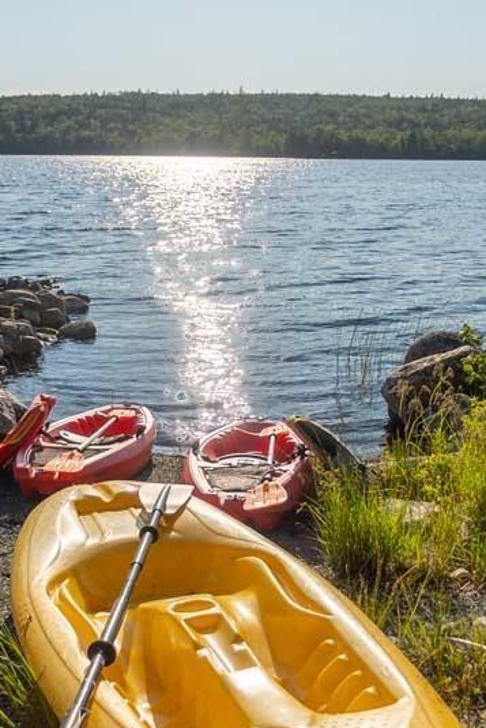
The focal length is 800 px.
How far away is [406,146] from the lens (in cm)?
7270

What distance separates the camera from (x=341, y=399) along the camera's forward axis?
9556 millimetres

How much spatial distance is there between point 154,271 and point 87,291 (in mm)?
3018

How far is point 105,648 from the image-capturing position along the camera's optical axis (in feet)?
7.90

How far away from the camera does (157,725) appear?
257 cm

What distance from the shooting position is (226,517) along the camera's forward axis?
362 cm

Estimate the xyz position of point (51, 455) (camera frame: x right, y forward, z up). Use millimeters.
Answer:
(-1421, 5826, -678)

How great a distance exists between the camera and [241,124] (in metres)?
79.6

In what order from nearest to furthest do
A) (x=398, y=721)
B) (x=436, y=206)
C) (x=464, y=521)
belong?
(x=398, y=721) < (x=464, y=521) < (x=436, y=206)

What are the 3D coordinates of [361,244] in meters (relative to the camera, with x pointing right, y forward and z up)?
(3.46, 23.87, 3.46)

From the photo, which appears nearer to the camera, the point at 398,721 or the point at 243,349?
the point at 398,721

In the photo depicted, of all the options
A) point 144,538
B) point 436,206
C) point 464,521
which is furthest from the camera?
point 436,206

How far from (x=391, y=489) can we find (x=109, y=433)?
101 inches

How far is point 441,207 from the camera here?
35.6 m

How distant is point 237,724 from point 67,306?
1366 cm

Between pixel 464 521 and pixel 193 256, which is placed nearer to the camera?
pixel 464 521

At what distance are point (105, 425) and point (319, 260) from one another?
1503 cm

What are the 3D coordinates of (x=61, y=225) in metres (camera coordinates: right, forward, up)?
(-6.53, 29.17, 4.94)

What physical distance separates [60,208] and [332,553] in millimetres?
32706

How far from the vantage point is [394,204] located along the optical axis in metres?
36.6

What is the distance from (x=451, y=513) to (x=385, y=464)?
1029mm

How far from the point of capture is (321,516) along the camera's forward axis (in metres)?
4.49

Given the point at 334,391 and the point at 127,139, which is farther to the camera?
the point at 127,139
